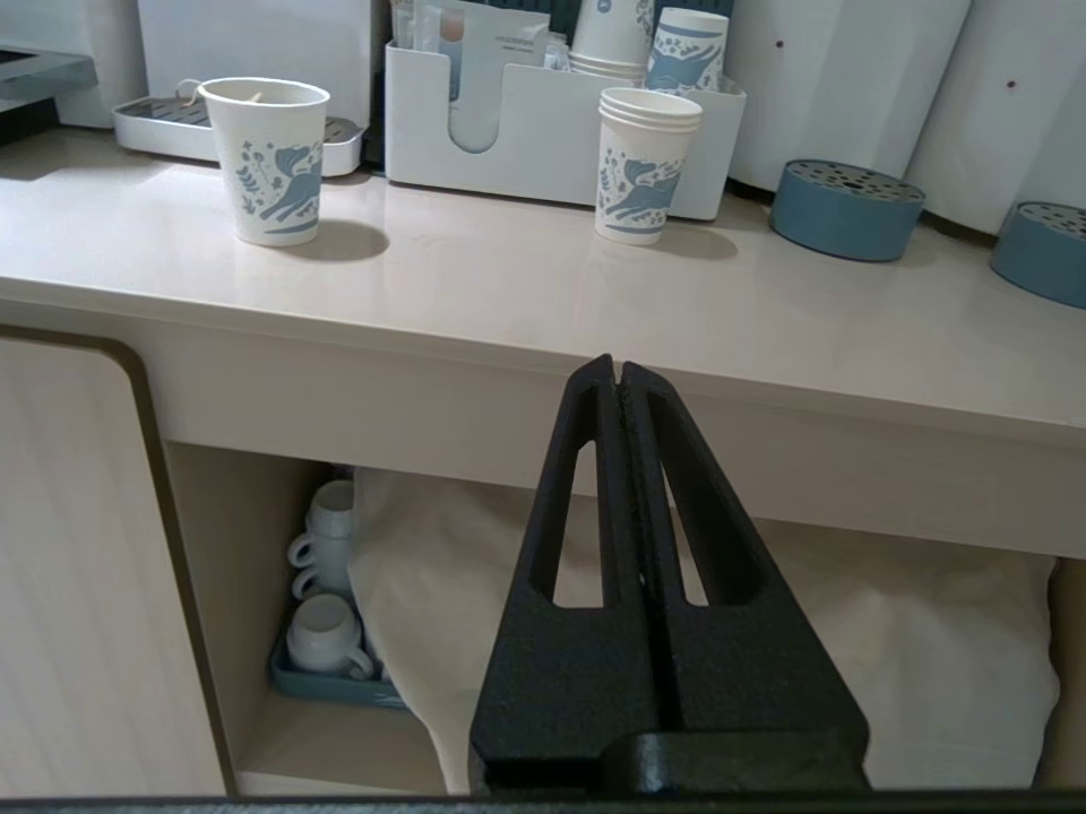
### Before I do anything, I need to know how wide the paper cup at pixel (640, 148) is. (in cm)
5.9

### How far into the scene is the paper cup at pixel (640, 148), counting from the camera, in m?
0.523

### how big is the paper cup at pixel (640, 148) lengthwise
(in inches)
4.4

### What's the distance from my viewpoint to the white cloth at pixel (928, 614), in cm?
69.2

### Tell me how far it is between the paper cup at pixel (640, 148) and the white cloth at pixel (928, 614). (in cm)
50.2

